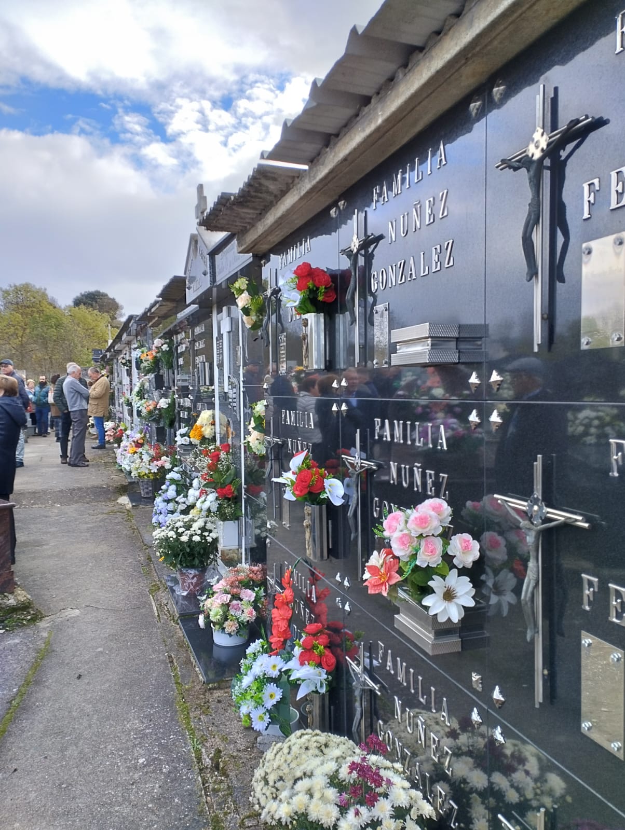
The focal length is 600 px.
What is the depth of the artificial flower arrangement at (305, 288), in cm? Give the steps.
Edges: (281, 288), (335, 288)
True size ≈ 26.1 cm
Size in pixels = 335 − 281 = 54 px
Distance from the camera = focal length × true size / size in pixels = 600 × 26.1 / 54 = 290.0 cm
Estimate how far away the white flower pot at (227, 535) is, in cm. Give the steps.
Edges: (228, 520), (228, 549)
True size ≈ 23.4 cm
Size in pixels = 549 − 520 = 29 px
Distance from the camera = focal length × true size / size in pixels = 600 × 23.4 / 29 = 484.1 cm
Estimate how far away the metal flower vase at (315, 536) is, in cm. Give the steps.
Edges: (315, 505), (316, 562)
True size ≈ 27.8 cm
Size in pixels = √((316 − 315)² + (562 − 505)²) = 57 px
Distance from the camera = focal length × true size / size in pixels = 600 × 27.8 / 57 = 292.6 cm
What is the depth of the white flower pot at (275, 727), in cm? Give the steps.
Edges: (264, 735), (295, 709)
True size ≈ 21.2 cm
Size in pixels = √((295 − 264)² + (735 − 709)²) = 40 px
Distance from the camera = focal length × true size / size in pixels = 600 × 21.2 / 40 = 318.0 cm
